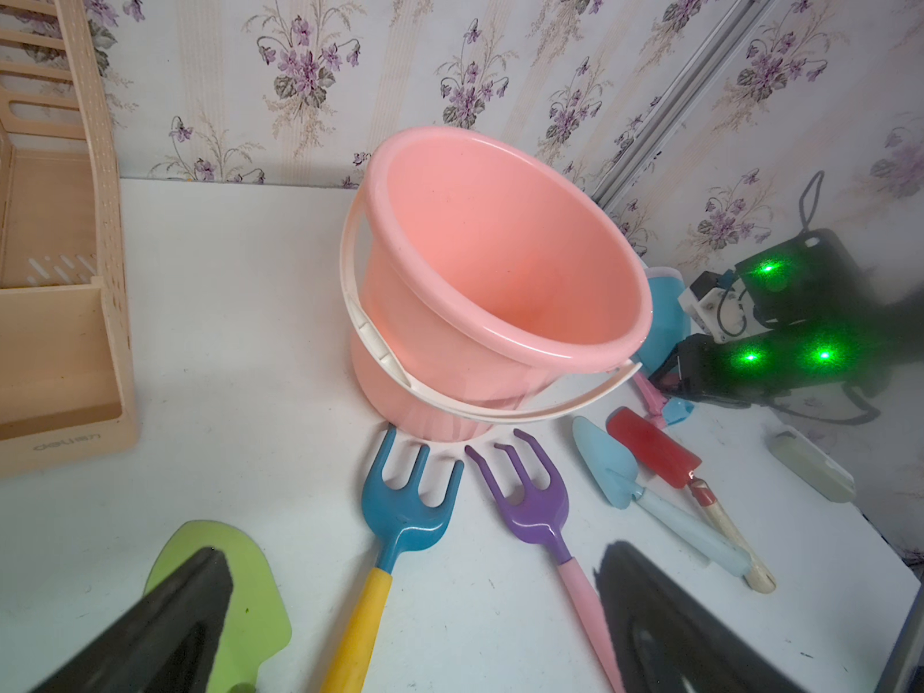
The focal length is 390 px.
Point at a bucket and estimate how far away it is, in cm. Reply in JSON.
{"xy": [564, 311], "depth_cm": 34.2}
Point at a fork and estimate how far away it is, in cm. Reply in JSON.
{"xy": [537, 518], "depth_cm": 33.5}
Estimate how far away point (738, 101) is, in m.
0.66
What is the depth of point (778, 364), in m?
0.37
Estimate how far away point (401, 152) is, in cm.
26.7
